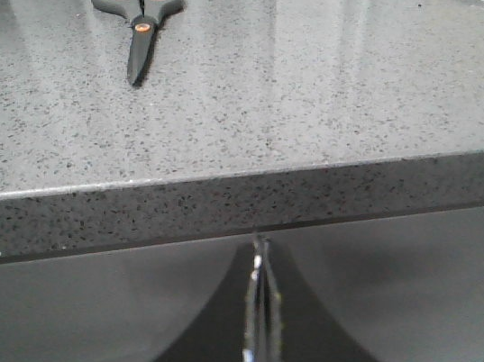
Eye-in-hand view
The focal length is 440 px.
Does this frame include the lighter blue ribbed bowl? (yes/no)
No.
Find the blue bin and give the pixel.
I can't tell, because I don't see any blue bin.
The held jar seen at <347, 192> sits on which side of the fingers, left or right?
I can't see the held jar here.
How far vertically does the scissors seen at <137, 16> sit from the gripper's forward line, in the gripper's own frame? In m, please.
The scissors seen at <137, 16> is 0.049m up.
